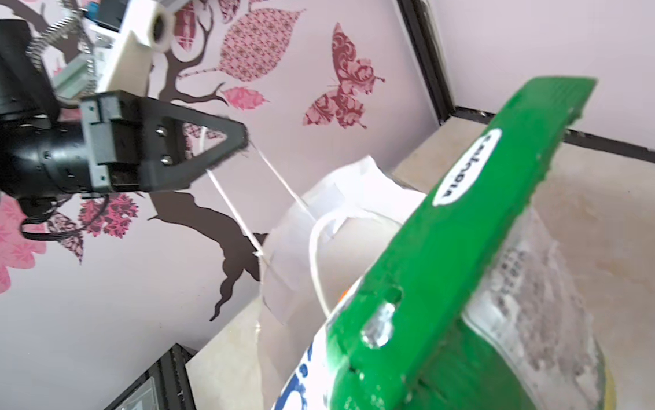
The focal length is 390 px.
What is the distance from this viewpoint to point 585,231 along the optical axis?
19.58 inches

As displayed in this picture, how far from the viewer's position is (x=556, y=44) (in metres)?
0.59

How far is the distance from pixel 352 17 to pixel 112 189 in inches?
22.55

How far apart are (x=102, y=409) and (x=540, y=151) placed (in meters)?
0.89

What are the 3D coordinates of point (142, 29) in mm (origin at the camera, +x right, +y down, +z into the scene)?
(-141, -124, 307)

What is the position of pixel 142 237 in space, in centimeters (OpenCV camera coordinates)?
(-32.1, 5.5, 67.5)

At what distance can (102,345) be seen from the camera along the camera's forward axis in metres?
0.70

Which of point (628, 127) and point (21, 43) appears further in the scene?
point (628, 127)

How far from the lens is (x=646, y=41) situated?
0.49 m

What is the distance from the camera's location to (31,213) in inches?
13.07

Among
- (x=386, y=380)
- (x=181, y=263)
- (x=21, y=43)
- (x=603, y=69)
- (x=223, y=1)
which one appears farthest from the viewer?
(x=181, y=263)

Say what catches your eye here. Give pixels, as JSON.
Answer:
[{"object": "green packet", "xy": [451, 375]}]

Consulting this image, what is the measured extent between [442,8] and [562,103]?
0.71 m

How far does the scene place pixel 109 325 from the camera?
694 mm

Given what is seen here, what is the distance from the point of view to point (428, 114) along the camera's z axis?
87.4 centimetres

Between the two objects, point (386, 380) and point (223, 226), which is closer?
point (386, 380)

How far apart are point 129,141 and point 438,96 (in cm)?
69.0

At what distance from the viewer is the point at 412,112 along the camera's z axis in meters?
0.85
